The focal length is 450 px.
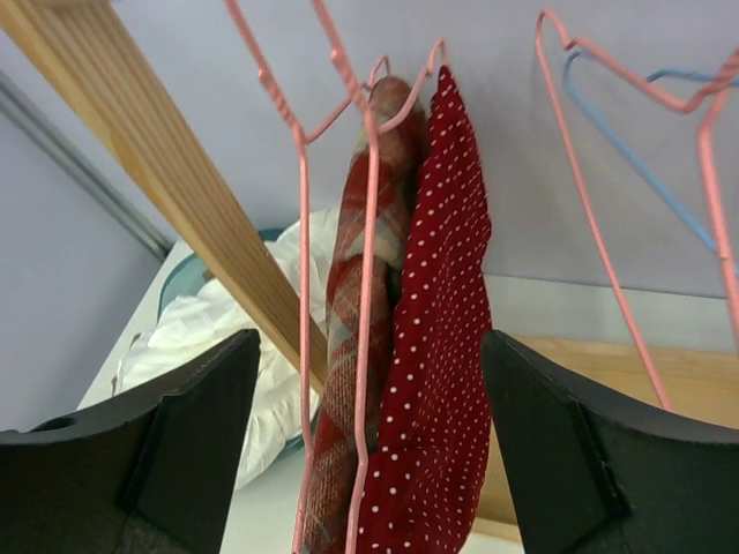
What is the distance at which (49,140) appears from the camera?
66.7 centimetres

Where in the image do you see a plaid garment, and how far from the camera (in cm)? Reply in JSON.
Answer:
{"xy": [346, 381], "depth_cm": 24.1}

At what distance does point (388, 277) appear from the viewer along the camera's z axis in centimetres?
29.1

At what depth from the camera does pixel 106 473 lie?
0.213 ft

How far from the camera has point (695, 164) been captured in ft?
1.44

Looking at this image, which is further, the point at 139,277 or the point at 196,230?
the point at 139,277

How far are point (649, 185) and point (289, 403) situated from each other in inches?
18.21

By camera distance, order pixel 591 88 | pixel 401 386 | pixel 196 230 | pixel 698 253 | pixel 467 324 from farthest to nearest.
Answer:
pixel 698 253 → pixel 591 88 → pixel 467 324 → pixel 196 230 → pixel 401 386

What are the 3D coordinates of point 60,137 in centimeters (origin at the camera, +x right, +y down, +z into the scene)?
(-47.4, -21.8, 67.5)

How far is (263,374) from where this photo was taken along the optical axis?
53.3 centimetres

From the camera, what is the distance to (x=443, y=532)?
25.6 centimetres

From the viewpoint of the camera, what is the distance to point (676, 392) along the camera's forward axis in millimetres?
543

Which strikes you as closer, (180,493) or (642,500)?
(642,500)

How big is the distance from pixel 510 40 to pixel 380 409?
13.01 inches

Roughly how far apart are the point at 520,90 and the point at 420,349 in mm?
295

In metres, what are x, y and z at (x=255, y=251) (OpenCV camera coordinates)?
(-0.092, -0.024, 0.350)

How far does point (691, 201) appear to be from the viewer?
1.570ft

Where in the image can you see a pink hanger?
[366, 289]

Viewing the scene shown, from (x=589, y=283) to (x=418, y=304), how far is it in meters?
0.48
